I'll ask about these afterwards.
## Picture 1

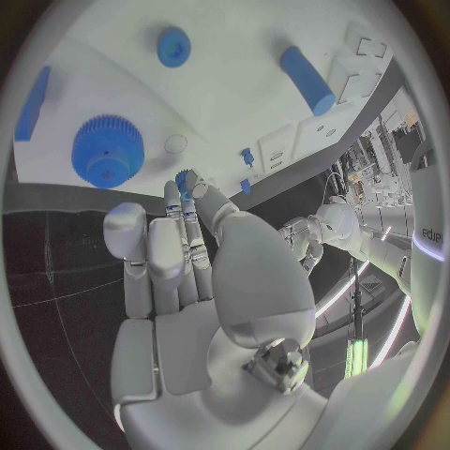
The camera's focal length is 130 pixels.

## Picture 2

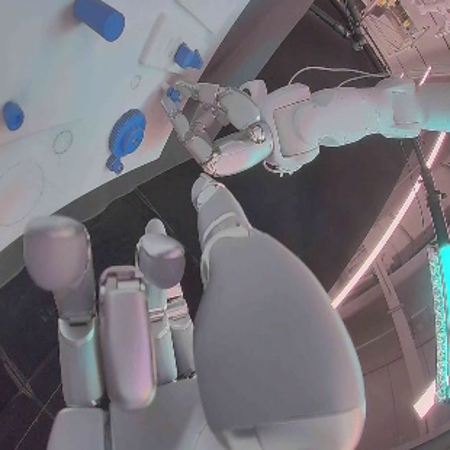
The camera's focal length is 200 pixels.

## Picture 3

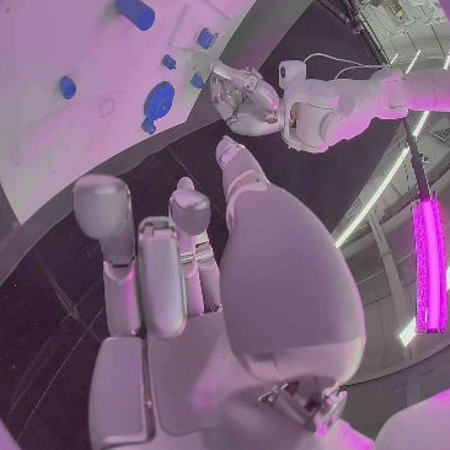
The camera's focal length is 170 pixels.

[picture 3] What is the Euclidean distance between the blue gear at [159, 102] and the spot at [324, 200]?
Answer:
Around 119.7 centimeters
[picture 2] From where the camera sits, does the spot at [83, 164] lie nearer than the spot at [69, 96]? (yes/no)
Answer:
No
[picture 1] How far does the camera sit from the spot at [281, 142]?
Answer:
Around 15.6 centimeters
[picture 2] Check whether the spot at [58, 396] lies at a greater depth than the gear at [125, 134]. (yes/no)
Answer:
Yes
